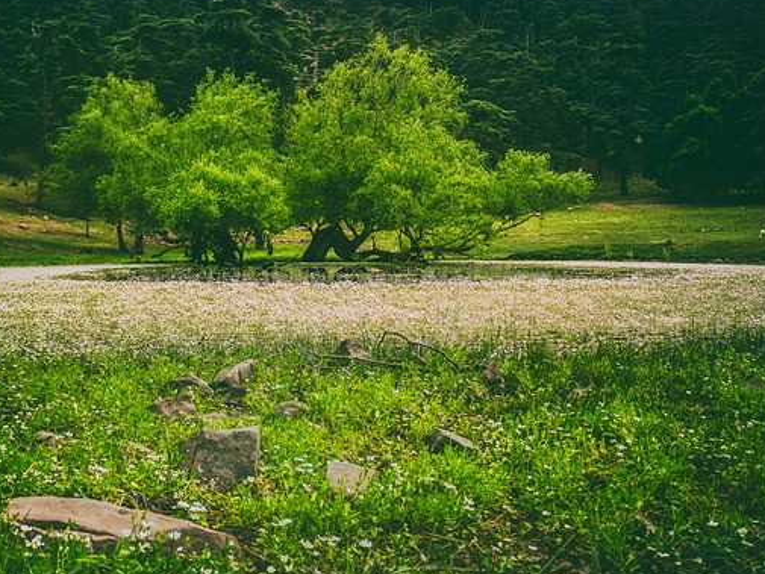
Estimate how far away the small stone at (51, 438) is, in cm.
668.2
